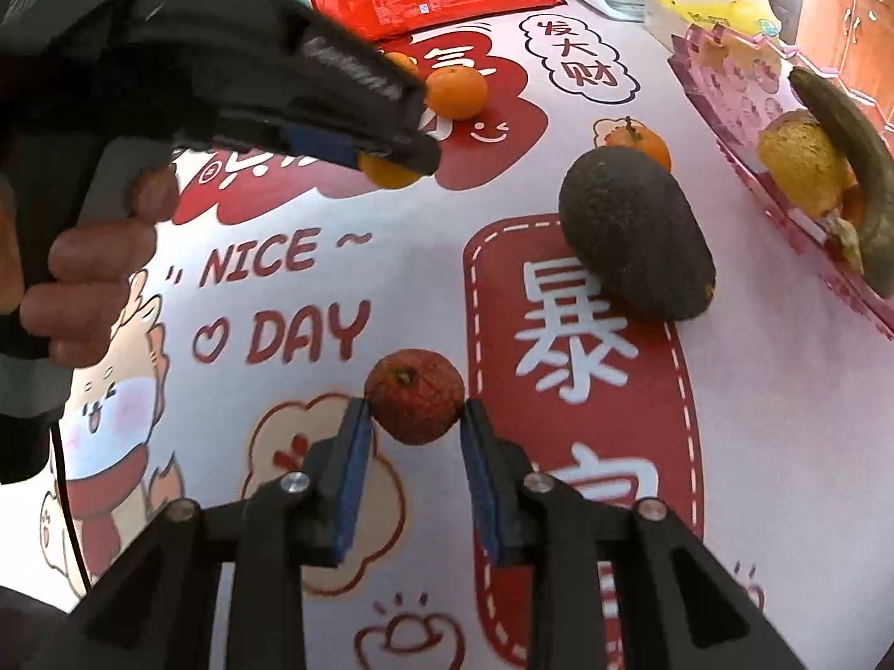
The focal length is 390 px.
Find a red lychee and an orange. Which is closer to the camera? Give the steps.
Red lychee: at (414, 396), depth ≈ 11.0 cm
Orange: at (385, 176), depth ≈ 16.9 cm
Compare the depths: 11.0 < 16.9
Closer to the camera: red lychee
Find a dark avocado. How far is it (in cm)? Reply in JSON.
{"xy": [633, 234], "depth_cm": 12.5}
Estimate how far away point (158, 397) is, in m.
0.198
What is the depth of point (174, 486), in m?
0.165
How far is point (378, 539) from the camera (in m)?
0.135
